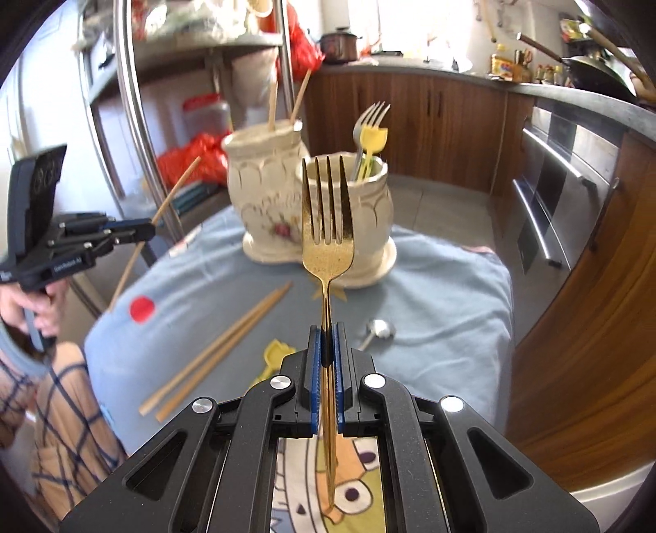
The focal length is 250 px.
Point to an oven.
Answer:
(554,197)

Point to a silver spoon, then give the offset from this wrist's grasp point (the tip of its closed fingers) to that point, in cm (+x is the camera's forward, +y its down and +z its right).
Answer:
(379,330), offset (9.0, 1.7, 4.5)

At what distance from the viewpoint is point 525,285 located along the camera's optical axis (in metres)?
0.605

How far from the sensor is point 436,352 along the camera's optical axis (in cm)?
19.7

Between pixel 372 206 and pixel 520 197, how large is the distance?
752 mm

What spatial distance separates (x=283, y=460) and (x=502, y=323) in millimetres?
233

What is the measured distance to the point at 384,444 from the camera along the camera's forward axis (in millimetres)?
59

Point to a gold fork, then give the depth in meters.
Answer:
[327,238], 0.135 meters

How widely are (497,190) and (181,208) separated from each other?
4.710 ft

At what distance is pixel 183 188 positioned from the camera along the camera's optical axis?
0.525m

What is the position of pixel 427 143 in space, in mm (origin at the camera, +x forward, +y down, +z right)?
(1231, -729, 567)

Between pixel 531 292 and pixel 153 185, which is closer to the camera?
pixel 153 185

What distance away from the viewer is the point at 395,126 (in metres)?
1.247

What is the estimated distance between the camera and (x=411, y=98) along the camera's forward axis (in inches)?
42.89

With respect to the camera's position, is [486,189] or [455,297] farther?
[486,189]

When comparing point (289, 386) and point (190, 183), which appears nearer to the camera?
point (289, 386)

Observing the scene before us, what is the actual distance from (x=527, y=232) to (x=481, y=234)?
20.00 inches

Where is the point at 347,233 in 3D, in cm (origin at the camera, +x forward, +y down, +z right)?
(13.5, -2.1, 1.0)

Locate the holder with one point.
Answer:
[267,197]

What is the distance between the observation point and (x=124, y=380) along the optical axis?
0.600ft

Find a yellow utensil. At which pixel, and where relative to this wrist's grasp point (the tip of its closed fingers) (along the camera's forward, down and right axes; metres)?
(371,140), offset (0.076, -0.156, 0.038)

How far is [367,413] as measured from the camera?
0.068m
